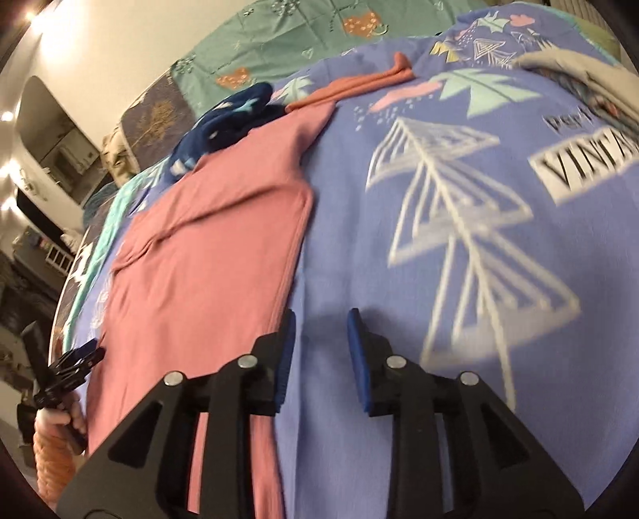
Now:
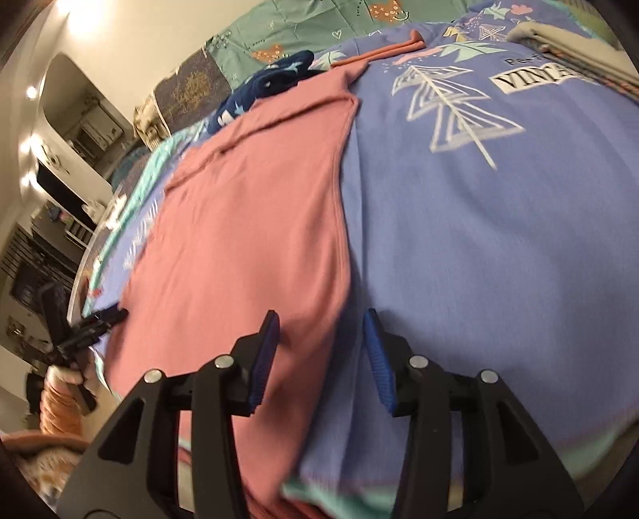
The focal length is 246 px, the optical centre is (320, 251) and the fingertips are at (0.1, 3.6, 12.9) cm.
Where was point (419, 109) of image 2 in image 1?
[411, 243]
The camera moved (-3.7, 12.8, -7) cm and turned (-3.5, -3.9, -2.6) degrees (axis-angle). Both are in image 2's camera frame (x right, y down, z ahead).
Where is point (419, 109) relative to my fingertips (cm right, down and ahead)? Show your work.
Same point in image 1: (411, 243)
Lens distortion: too large to triangulate
Depth ≈ 19.3 cm
Right of the camera ≈ 9.6 cm
Down from the camera ≈ -13.7 cm
From the fingertips = (right, down, depth) − fingertips = (9.6, -13.7, 19.3) − (0.1, 3.6, 12.9) = (9.5, -17.3, 6.4) cm
If I closed now, would that point be between the fingertips? no
